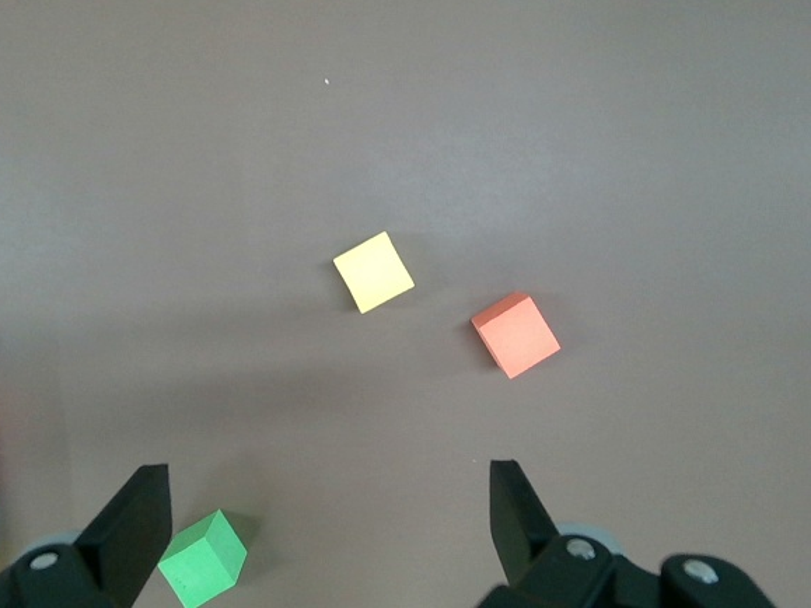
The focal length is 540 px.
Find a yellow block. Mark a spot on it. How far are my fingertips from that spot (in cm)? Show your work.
Where the fingertips would meet: at (330, 471), depth ≈ 16.4 cm
Yellow block: at (377, 278), depth ≈ 54.0 cm
Forward = object depth - fingertip depth = 54.0 - 16.4 = 37.6 cm
Right of the fingertips ≈ 2.2 cm
Down from the fingertips ≈ -5.6 cm
Straight-line distance = √(forward² + right² + down²) = √(37.6² + 2.2² + (-5.6)²) = 38.1 cm
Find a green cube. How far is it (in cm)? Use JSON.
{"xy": [202, 562], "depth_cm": 56.2}
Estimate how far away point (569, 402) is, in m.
0.607
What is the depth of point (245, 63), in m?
0.591
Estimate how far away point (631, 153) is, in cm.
58.9
